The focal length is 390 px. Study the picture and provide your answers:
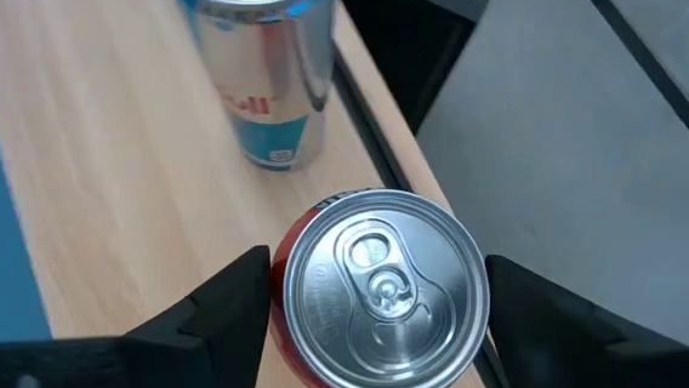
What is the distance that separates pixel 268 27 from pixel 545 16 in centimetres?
152.0

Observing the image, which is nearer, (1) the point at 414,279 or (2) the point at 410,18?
(1) the point at 414,279

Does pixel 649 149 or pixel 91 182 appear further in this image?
pixel 649 149

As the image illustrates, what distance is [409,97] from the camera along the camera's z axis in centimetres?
90.2

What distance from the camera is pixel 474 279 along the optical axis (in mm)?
97

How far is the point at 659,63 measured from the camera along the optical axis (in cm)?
132.1

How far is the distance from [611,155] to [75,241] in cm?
140.0

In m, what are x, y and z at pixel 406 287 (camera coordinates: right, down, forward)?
(0.015, 0.023, 0.095)

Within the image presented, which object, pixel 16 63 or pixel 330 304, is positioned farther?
pixel 16 63

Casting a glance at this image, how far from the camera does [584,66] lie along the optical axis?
129.5cm

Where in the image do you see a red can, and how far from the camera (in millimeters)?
(383, 295), 94 millimeters

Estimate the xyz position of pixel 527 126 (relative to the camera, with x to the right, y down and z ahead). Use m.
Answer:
(0.564, -0.208, 1.215)

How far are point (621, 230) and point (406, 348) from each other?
131.7cm

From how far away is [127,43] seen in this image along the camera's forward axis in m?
0.246

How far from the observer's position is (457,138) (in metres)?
1.187

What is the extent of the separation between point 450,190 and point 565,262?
0.377m

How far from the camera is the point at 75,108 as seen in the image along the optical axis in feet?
0.759

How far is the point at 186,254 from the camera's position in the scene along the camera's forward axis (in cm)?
21.1
